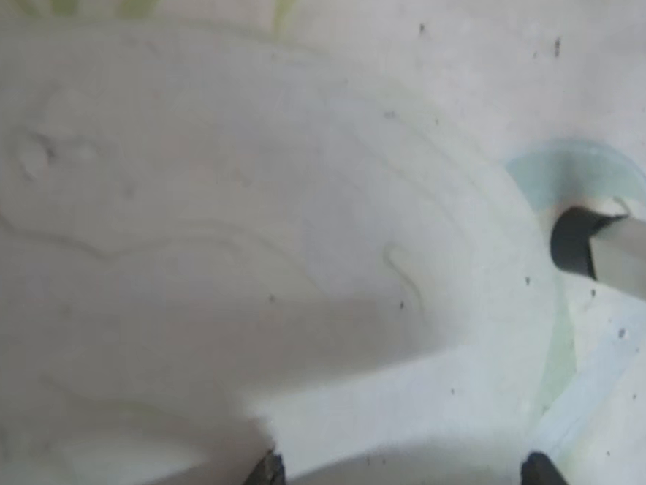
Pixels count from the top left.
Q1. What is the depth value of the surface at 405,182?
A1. 10 cm

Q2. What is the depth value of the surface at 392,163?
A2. 10 cm

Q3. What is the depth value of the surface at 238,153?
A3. 9 cm

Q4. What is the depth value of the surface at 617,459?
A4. 15 cm

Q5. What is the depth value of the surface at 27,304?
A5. 9 cm

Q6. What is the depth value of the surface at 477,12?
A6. 10 cm

